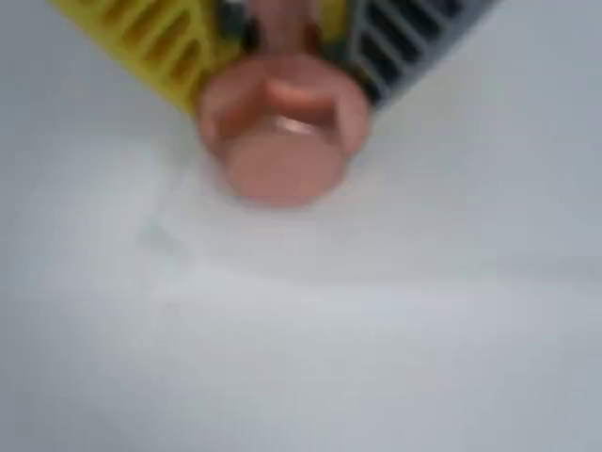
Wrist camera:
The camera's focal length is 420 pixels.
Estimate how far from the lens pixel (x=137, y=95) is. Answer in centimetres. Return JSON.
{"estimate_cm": 11.4}
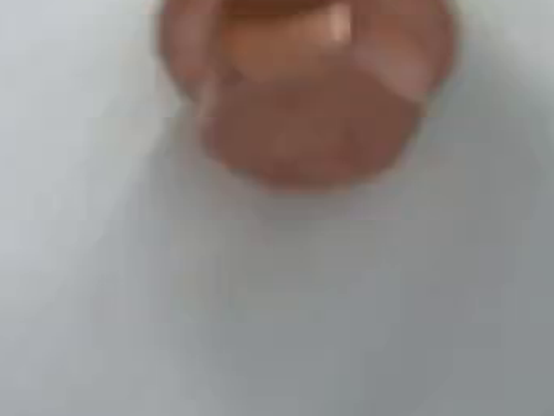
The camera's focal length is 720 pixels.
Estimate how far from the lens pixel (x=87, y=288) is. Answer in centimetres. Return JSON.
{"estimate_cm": 16.1}
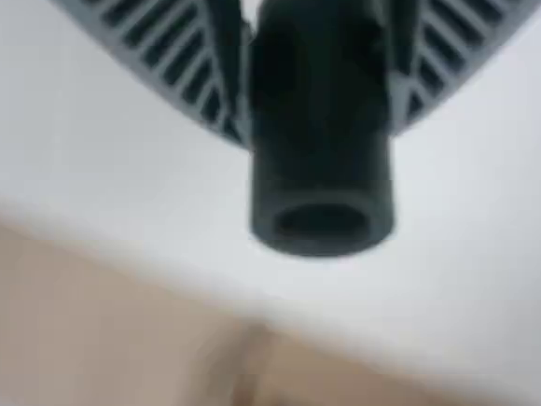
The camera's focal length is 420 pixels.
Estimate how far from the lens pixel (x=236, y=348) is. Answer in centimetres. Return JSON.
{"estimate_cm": 26.0}
